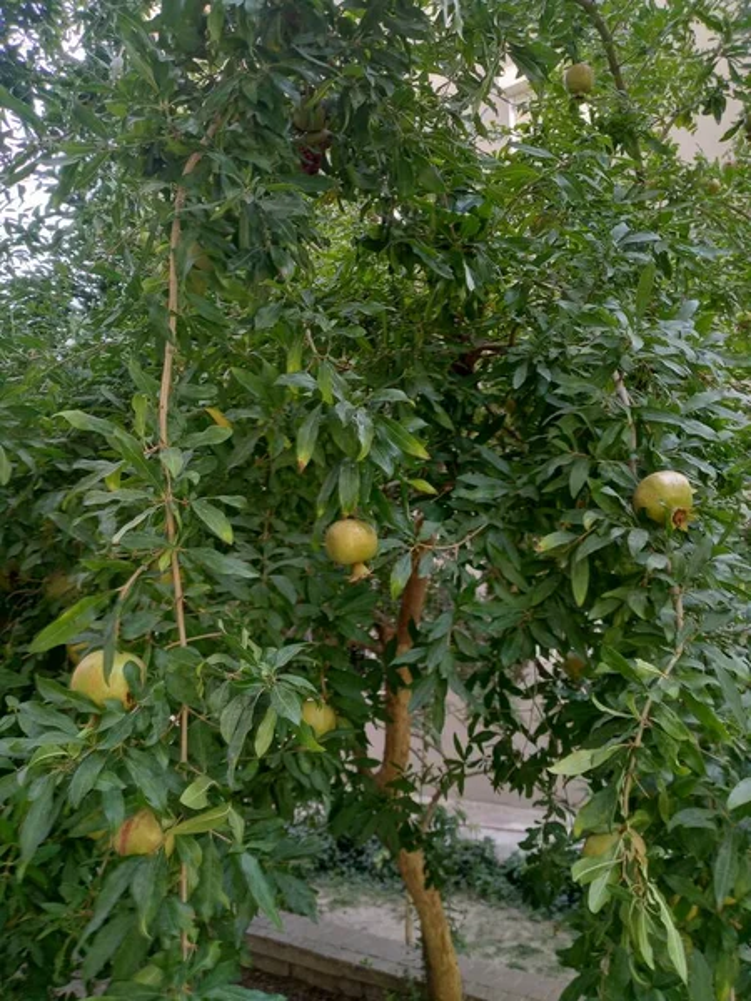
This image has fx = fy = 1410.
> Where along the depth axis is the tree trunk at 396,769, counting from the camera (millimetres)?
2727 millimetres.
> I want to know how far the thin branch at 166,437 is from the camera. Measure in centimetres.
148.6 centimetres.
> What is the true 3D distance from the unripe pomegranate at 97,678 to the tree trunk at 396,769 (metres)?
1.391 metres.
